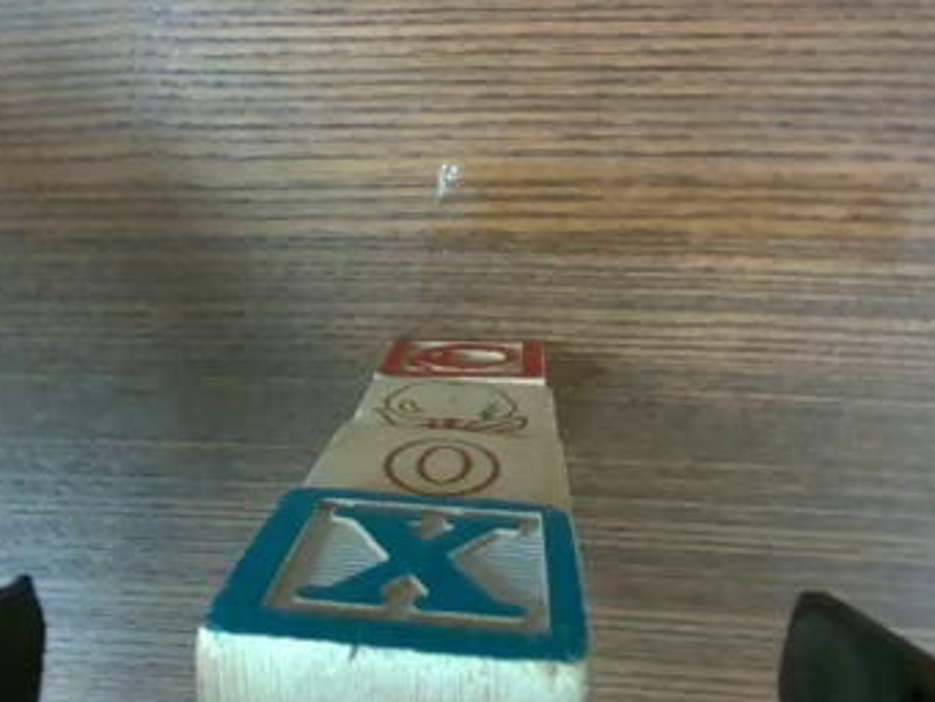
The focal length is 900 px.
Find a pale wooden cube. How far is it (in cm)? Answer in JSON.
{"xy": [394, 653], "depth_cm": 6.5}
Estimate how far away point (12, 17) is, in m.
0.182
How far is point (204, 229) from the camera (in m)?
0.186
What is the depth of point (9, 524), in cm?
20.5
